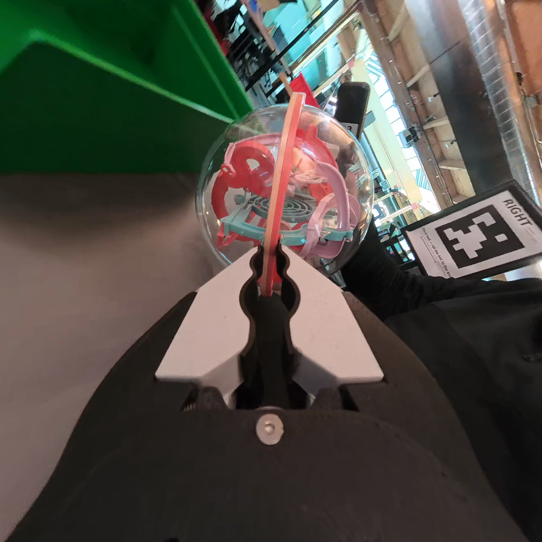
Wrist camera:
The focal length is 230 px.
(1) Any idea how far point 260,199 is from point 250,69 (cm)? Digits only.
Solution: 542.0
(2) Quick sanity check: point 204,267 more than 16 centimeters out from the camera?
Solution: yes
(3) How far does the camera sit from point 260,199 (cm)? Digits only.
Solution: 15.5
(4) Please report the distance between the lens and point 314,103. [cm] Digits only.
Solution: 164.1
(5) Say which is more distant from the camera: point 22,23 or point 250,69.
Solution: point 250,69
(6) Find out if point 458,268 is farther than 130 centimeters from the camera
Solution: no
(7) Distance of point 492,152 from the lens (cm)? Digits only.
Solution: 327.2
